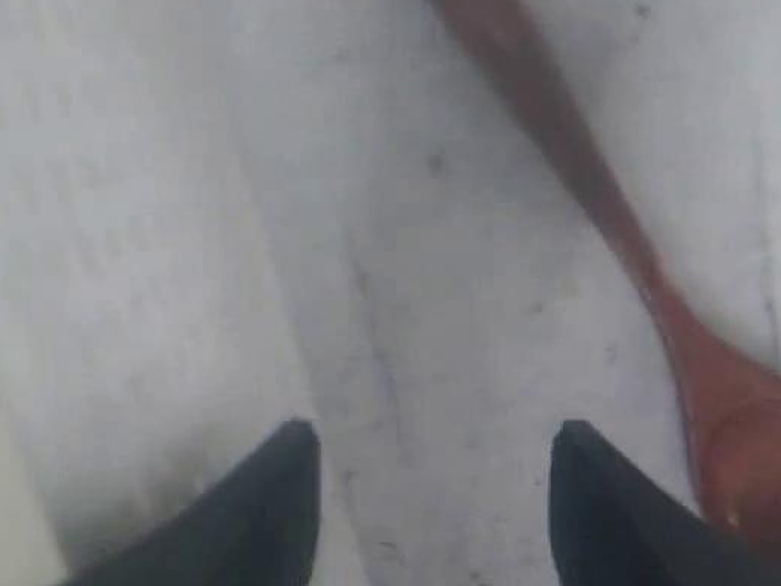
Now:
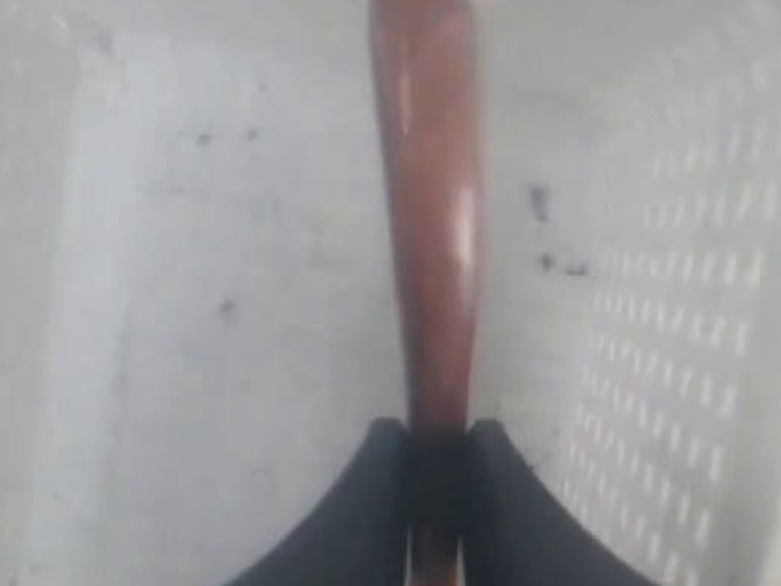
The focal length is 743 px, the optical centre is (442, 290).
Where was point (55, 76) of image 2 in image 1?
out of view
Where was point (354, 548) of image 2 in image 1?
on the gripper
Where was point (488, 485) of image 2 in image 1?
on the gripper
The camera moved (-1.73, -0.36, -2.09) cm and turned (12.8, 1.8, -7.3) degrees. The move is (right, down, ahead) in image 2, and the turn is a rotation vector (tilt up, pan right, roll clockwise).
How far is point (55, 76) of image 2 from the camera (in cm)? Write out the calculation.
Same point in image 1: out of view, so can't triangulate
Depth by eye: about 19.0 cm
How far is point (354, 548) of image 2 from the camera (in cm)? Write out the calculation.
Same point in image 1: it moves with the camera, so can't triangulate
Depth by eye: about 7.8 cm
